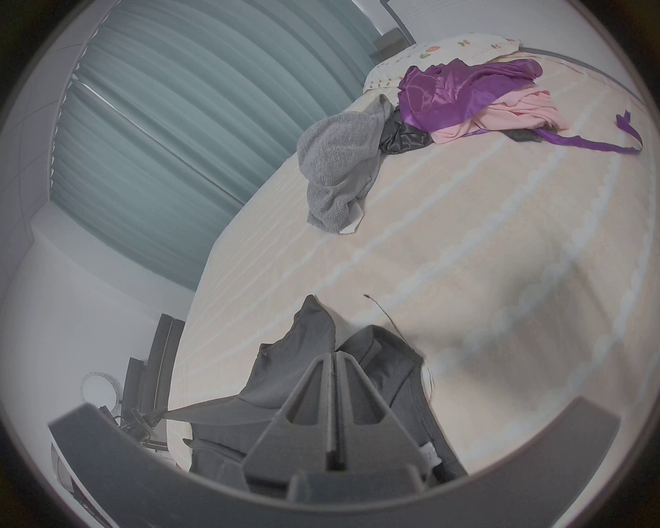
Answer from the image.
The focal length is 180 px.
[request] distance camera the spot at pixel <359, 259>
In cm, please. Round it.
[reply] 23cm
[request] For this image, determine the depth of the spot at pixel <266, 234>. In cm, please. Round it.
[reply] 51cm
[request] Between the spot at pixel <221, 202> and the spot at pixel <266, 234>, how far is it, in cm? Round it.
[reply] 124cm
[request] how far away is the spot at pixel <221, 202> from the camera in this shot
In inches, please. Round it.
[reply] 54in
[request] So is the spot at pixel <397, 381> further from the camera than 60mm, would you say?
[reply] Yes
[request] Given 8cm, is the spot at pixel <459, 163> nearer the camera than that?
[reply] No
